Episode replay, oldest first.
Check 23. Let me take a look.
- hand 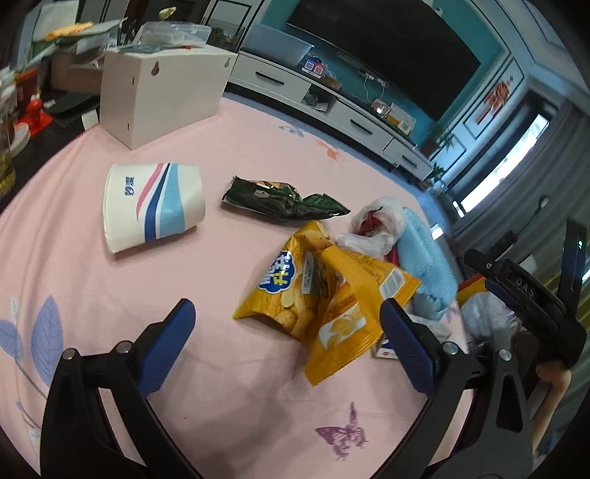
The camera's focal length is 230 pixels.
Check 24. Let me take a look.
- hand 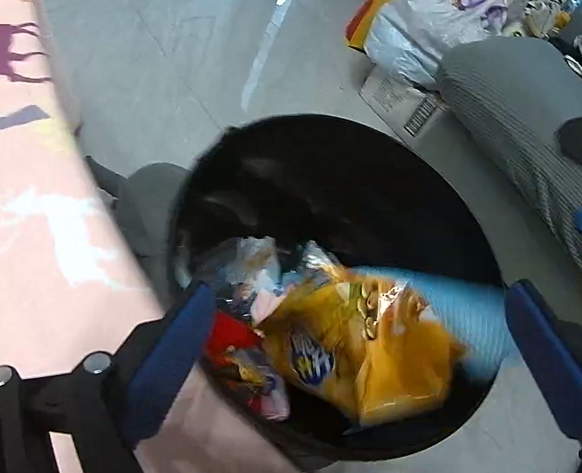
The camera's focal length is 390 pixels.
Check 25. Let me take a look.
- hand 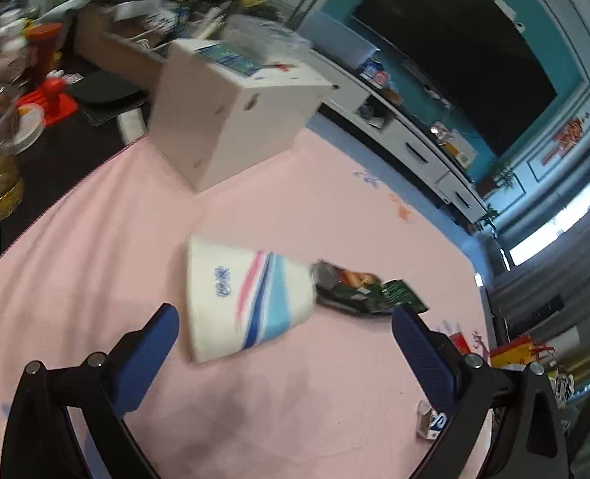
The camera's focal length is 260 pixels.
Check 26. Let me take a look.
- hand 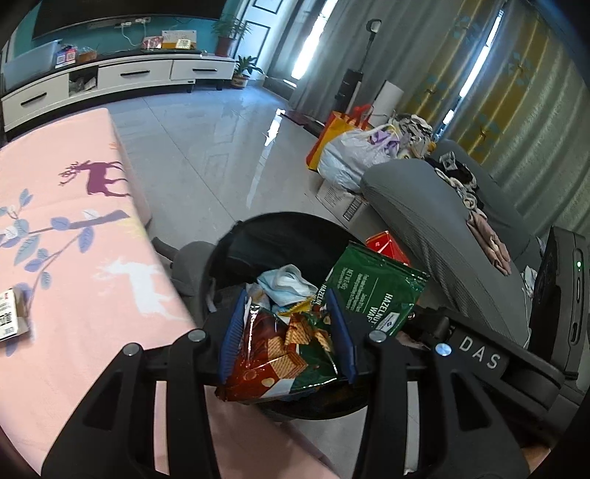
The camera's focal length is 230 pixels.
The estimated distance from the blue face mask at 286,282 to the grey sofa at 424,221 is 0.434 m.
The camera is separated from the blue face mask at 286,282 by 0.305 m.
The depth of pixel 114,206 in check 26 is 0.188 m.
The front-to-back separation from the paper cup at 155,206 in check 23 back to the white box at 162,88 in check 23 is 0.040 m.
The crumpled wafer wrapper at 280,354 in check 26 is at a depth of 0.089 m.
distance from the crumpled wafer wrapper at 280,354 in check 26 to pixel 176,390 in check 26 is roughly 0.051 m
